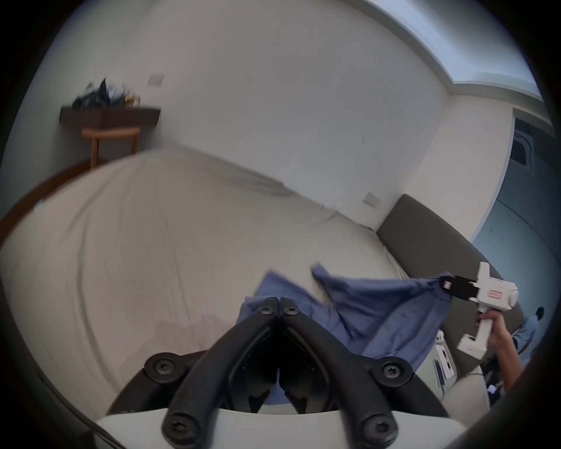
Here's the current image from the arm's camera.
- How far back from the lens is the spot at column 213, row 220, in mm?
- 566 millimeters.
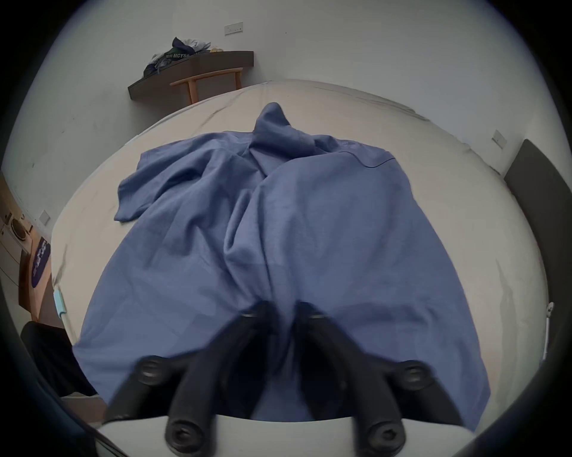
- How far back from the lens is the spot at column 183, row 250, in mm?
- 142 millimeters.
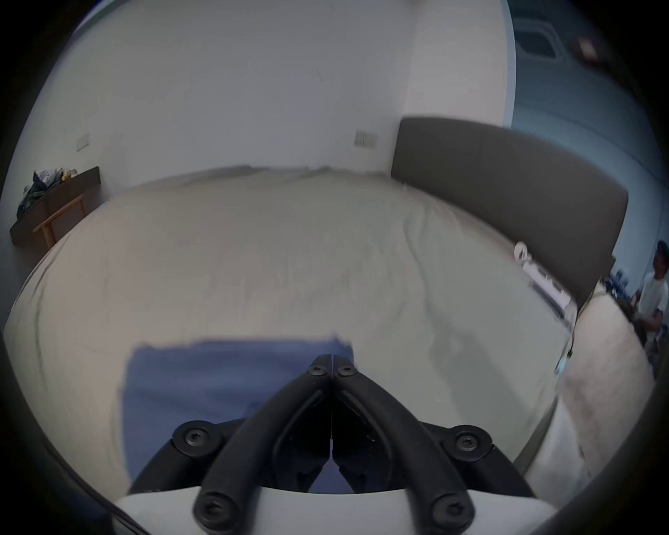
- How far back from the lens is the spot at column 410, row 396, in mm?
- 185 millimeters.
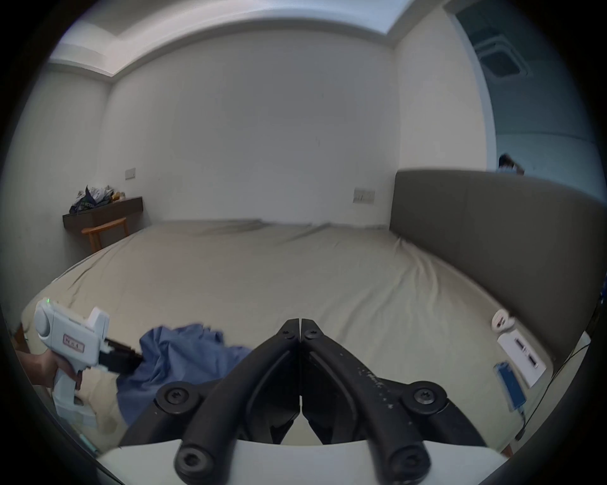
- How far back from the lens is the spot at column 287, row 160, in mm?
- 1233 millimeters.
